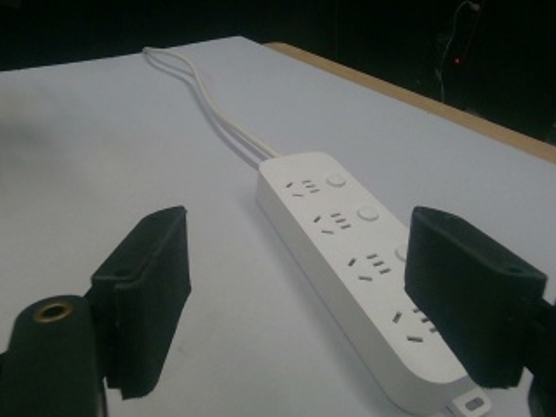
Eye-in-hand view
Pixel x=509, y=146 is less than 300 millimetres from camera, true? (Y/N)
N

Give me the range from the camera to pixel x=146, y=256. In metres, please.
roughly 0.073 metres

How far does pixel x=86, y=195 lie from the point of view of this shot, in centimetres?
roughly 29.7 centimetres

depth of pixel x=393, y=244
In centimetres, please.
roughly 23.9 centimetres

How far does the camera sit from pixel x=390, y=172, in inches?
roughly 14.5 inches

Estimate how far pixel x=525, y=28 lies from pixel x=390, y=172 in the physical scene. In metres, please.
roughly 1.589 metres

